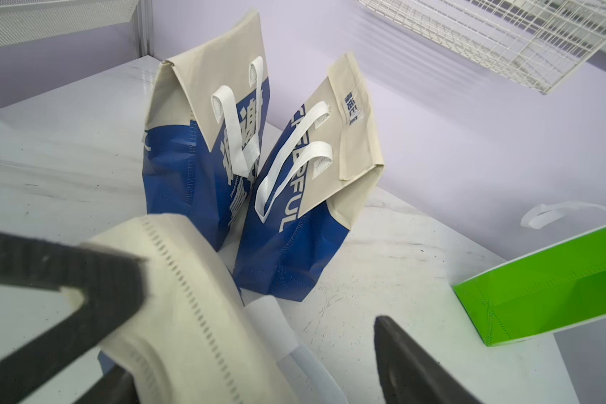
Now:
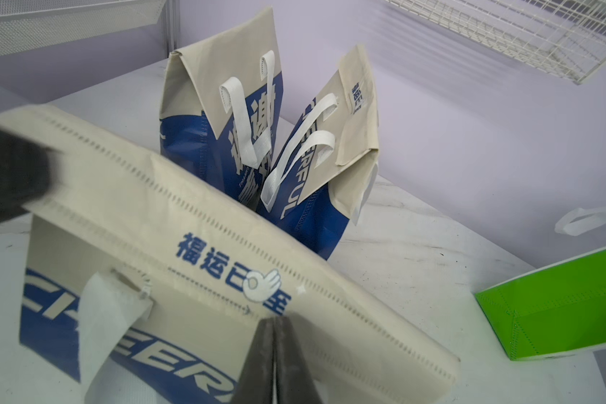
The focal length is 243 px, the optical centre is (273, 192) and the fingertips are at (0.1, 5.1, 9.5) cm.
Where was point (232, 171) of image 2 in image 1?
[224, 182]
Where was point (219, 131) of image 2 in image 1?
[211, 143]
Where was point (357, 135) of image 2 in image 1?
[358, 148]
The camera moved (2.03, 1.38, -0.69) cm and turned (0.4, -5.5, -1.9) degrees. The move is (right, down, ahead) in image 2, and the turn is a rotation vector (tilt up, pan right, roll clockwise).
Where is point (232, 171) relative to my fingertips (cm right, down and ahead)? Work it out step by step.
Match in image 1: (224, 182)
Lens distortion: small
Corrected for the turn = (224, 182) rotated by (-0.4, 5.5, 1.9) degrees = (248, 183)
Shift in x = 248 − 232 = 16 px
Pixels from centre = 248 − 273 = -25 px
Depth = (focal length × move right − pixels from centre × move ahead) ÷ shift = (243 × 2.03 − (-25) × (-0.69)) ÷ 16 = (493.29 − 17.25) ÷ 16 = 476.04 ÷ 16 = 29.8 cm
Right of the camera = (x − centre x) × depth ÷ focal length = (232 − 273) × 29.8 ÷ 243 = -5.0 cm
Down from the camera = (y − centre y) × depth ÷ focal length = (171 − 192) × 29.8 ÷ 243 = -2.6 cm
Offset = (right, down, depth) − fingertips = (-5.0, -2.6, 29.8) − (0.1, 5.1, 9.5) = (-5.1, -7.7, 20.3) cm
Is that point where the fingertips would close? no
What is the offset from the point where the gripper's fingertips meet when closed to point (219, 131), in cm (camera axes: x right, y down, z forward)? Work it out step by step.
Match in image 1: (211, 143)
Lens distortion: small
Corrected for the turn = (211, 143) rotated by (-0.4, 5.5, 1.9) degrees = (237, 144)
Shift in x = 237 − 219 = 18 px
Pixels from centre = 237 − 273 = -36 px
Depth = (focal length × move right − pixels from centre × move ahead) ÷ shift = (243 × 2.03 − (-36) × (-0.69)) ÷ 18 = (493.29 − 24.84) ÷ 18 = 468.45 ÷ 18 = 26.0 cm
Right of the camera ≈ -5.8 cm
Down from the camera ≈ -6.1 cm
Offset = (right, down, depth) − fingertips = (-5.8, -6.1, 26.0) − (0.1, 5.1, 9.5) = (-5.9, -11.2, 16.5) cm
Is that point where the fingertips would close? no
